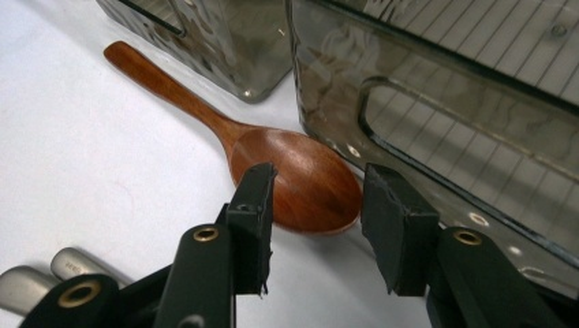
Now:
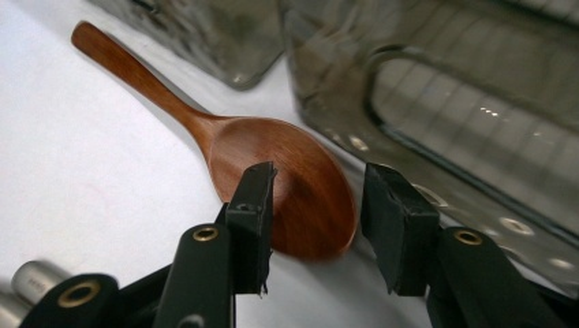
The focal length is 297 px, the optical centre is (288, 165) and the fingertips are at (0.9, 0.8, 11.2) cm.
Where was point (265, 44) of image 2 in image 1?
[274, 64]
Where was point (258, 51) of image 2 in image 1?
[269, 70]
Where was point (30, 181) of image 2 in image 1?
[64, 178]
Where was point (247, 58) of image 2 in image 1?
[259, 75]
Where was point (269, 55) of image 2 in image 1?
[278, 73]
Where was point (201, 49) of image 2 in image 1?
[220, 68]
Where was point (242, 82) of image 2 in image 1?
[254, 96]
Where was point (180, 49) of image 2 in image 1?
[200, 67]
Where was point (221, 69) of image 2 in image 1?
[236, 84]
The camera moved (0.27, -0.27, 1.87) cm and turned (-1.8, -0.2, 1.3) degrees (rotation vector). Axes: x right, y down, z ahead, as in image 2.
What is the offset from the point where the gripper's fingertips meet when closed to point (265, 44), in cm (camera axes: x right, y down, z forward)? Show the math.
Match in image 1: (274, 64)
Lens distortion: small
Without the rotation = (274, 64) rotated by (1.8, 0.2, -1.3) degrees = (272, 54)
Shift in y = 54 - 44 = 10 px
Pixels from centre = 54 - 165 = -111 px
Depth = (focal length * move down - pixels from centre * move ahead) / shift = (297 * (-0.27) - (-111) * 1.87) / 10 = (-80.19 - (-207.57)) / 10 = 127.38 / 10 = 12.7 cm
Right of the camera = (x - centre x) * depth / focal length = (265 - 288) * 12.7 / 297 = -1.0 cm
Down from the camera = (y - centre y) * depth / focal length = (44 - 165) * 12.7 / 297 = -5.2 cm
From the fingertips = (right, down, depth) - fingertips = (-1.0, -5.2, 12.7) - (0.9, 0.8, 11.2) = (-1.9, -6.0, 1.5) cm
Would the fingertips close on that exact spot? no
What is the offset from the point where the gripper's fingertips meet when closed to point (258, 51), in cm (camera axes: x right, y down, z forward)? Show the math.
Match in image 1: (269, 70)
Lens distortion: small
Without the rotation = (269, 70) rotated by (1.8, 0.2, -1.3) degrees = (268, 60)
Shift in x = 268 - 258 = 10 px
Pixels from centre = 268 - 288 = -20 px
Depth = (focal length * move right - pixels from centre * move ahead) / shift = (297 * 0.27 - (-20) * 1.87) / 10 = (80.19 - (-37.4)) / 10 = 117.59 / 10 = 11.8 cm
Right of the camera = (x - centre x) * depth / focal length = (258 - 288) * 11.8 / 297 = -1.2 cm
Down from the camera = (y - centre y) * depth / focal length = (51 - 165) * 11.8 / 297 = -4.5 cm
From the fingertips = (right, down, depth) - fingertips = (-1.2, -4.5, 11.8) - (0.9, 0.8, 11.2) = (-2.1, -5.3, 0.6) cm
Would the fingertips close on that exact spot? no
